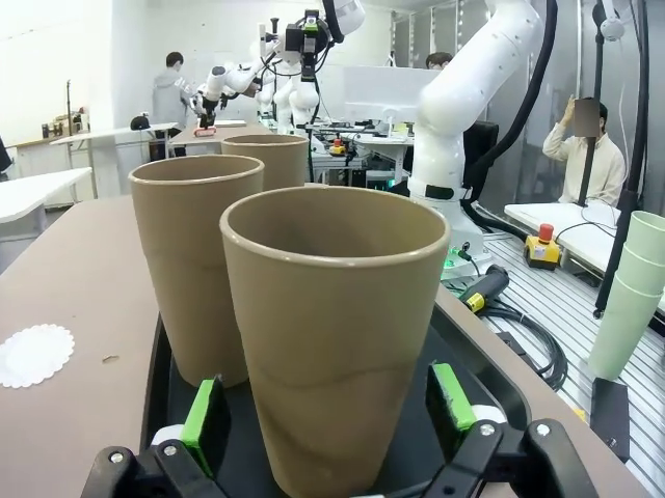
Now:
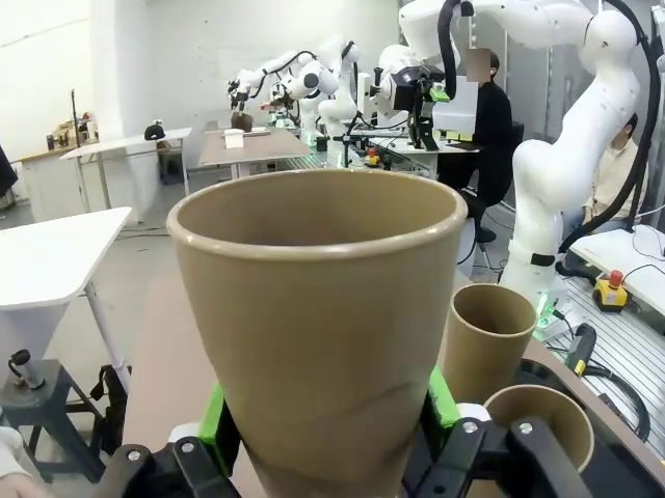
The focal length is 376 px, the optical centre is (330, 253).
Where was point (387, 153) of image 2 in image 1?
[351, 143]
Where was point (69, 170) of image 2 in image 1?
[59, 157]
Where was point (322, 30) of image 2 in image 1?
hidden
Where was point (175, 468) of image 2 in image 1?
on the gripper
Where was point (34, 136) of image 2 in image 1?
[32, 128]
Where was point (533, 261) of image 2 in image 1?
[428, 194]
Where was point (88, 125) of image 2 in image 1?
[82, 116]
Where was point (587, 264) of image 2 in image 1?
[522, 225]
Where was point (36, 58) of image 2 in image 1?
[39, 51]
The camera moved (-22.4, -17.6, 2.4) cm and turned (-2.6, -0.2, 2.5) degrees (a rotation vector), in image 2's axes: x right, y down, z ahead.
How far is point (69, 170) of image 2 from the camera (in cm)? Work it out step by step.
Same point in image 1: (59, 157)
Lens distortion: too large to triangulate
Depth: about 291.0 cm
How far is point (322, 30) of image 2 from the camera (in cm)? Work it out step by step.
Same point in image 1: hidden, so can't triangulate
Depth: about 456.9 cm
